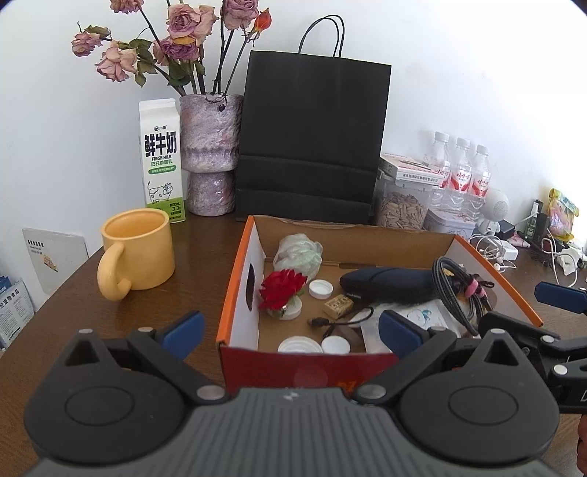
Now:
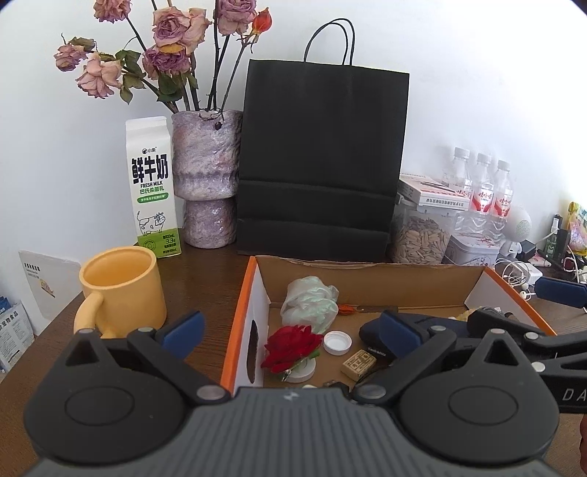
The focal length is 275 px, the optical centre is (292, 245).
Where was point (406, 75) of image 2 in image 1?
[388, 67]
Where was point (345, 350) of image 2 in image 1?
[327, 294]
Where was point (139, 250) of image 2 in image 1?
[153, 211]
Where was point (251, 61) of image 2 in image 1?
[252, 52]
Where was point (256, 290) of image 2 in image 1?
[253, 243]
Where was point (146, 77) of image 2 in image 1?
[156, 63]
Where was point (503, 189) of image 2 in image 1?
[481, 171]
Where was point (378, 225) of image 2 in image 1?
[361, 197]
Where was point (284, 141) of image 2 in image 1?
[279, 122]
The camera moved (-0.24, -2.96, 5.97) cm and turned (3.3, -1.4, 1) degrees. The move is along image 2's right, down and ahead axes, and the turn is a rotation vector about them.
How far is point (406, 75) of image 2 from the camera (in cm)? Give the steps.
In image 1: (388, 67)
Lens distortion: too large to triangulate
Depth ≈ 32.7 cm
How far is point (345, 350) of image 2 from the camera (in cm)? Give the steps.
In image 1: (327, 294)
Lens distortion: too large to triangulate
Depth ≈ 26.4 cm
